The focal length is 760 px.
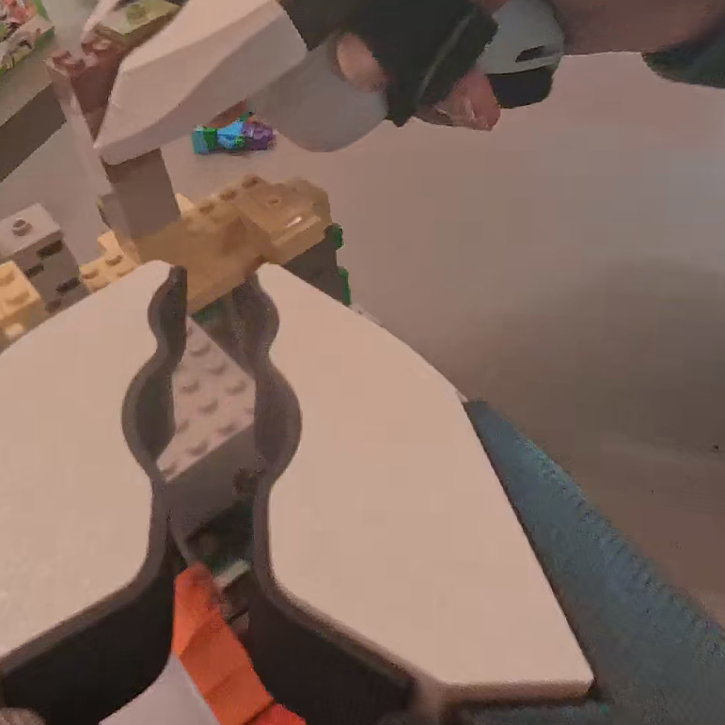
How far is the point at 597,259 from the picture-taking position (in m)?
0.333

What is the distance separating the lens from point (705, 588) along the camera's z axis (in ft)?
0.790

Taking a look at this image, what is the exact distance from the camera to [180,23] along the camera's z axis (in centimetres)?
16.1

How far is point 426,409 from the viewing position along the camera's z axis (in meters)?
0.097

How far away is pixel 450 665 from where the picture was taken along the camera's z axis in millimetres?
68

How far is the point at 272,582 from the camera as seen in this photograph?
72mm
